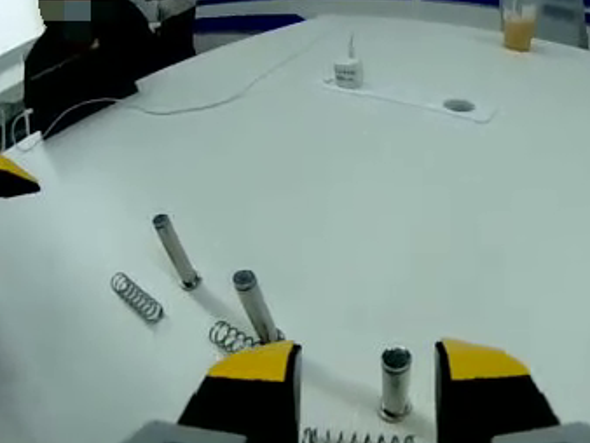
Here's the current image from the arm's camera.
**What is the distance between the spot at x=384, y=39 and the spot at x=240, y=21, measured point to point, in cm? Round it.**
Approx. 294 centimetres

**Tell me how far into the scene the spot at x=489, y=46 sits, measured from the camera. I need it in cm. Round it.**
Approx. 65 centimetres

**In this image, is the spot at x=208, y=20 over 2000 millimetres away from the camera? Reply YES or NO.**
YES

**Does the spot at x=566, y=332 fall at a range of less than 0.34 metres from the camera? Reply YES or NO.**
YES

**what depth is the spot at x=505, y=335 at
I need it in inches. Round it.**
Approx. 7 inches

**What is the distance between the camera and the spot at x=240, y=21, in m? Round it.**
Approx. 3.17 metres

